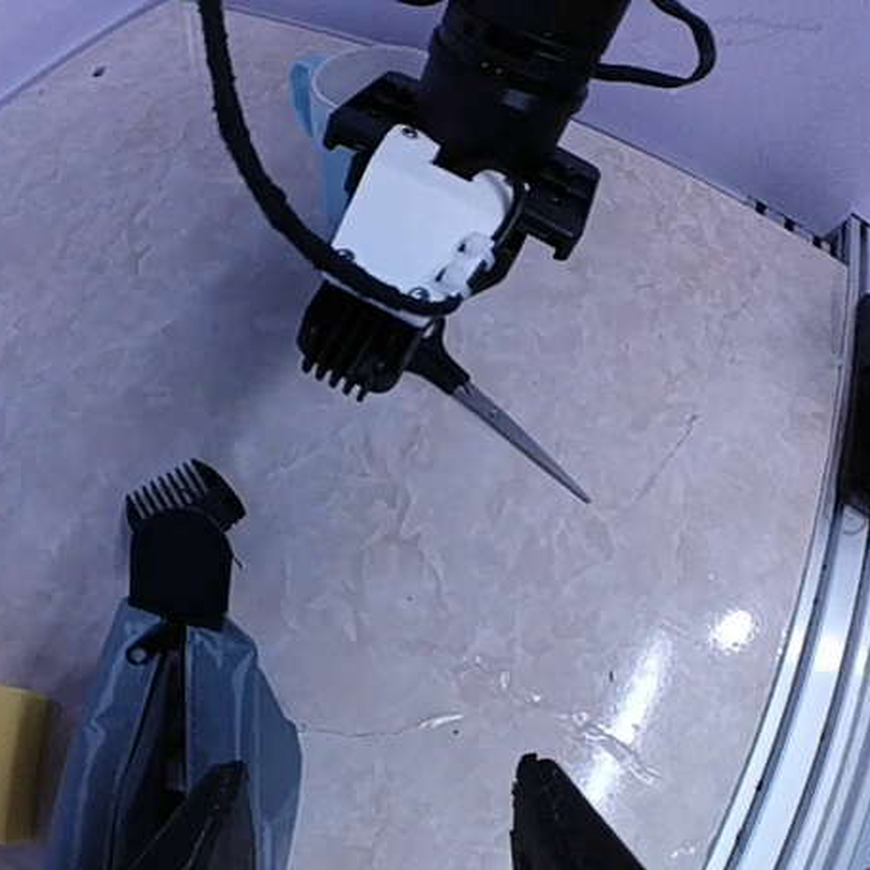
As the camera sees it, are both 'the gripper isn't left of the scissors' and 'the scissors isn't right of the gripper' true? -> No.
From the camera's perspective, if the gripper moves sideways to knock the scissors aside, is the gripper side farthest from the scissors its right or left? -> Left.
